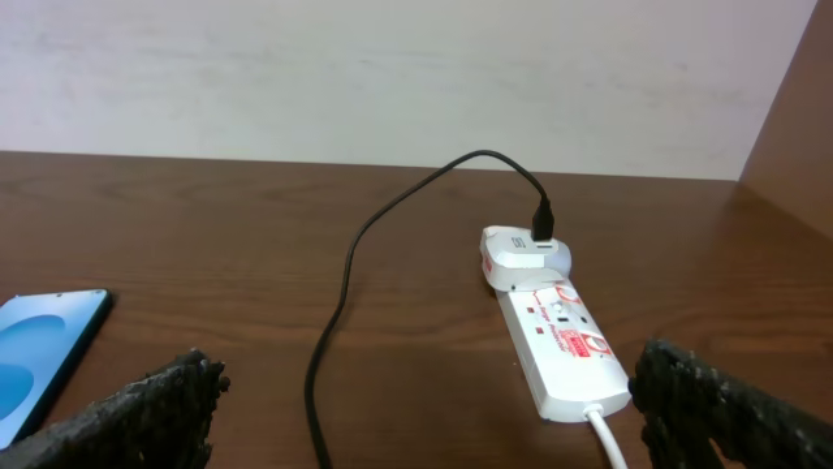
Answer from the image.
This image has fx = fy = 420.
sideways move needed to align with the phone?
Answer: left: 270 millimeters
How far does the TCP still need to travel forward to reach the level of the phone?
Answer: around 180 millimeters
